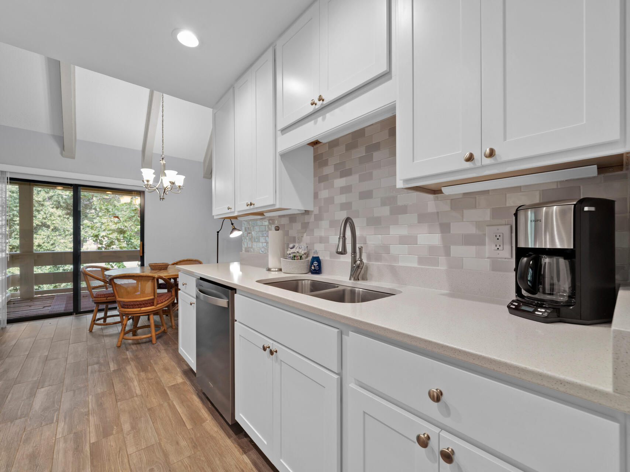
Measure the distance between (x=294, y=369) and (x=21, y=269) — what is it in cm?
500

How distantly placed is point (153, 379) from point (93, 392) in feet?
1.31

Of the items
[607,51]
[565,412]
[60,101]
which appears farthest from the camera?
[60,101]

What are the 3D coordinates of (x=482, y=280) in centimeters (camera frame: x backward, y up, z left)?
(-120, -19, -71)

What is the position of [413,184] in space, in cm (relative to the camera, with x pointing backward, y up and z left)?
(-109, 20, -38)

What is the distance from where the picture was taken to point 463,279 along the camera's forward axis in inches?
49.4

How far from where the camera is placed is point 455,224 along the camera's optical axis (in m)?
1.31

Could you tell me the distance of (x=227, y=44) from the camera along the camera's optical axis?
71.1 inches

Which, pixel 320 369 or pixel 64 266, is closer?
pixel 320 369

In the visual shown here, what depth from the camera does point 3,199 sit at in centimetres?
369

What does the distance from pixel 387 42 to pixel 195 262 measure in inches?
164

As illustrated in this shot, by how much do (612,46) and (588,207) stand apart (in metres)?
0.38

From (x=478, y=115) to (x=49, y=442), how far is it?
269 centimetres

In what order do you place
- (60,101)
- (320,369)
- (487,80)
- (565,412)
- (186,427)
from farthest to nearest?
(60,101) → (186,427) → (320,369) → (487,80) → (565,412)

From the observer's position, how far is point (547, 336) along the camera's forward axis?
2.29 feet

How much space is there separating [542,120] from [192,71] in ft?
7.32

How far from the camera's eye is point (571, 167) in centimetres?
85

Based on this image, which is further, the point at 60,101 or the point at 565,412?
the point at 60,101

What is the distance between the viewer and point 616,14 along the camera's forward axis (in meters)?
0.66

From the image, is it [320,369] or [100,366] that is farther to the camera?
[100,366]

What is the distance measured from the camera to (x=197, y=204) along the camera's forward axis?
19.1 ft

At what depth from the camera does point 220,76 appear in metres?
2.17

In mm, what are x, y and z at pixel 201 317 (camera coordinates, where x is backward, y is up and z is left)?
(-1980, -576, 803)
